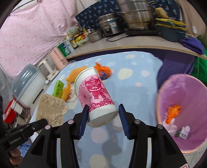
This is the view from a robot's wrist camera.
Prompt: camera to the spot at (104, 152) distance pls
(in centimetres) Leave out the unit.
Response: 15.1

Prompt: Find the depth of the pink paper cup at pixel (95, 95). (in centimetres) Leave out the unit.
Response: 10.8

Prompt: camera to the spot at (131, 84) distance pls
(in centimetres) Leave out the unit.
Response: 26.3

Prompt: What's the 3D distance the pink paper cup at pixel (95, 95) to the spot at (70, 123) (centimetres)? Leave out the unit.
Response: 5.0

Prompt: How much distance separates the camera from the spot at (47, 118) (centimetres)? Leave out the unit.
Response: 13.1

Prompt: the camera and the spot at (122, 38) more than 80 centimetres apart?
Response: Nope.

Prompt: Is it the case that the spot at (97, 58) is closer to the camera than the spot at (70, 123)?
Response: Nope.

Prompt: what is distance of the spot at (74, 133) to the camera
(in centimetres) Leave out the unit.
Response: 6.3

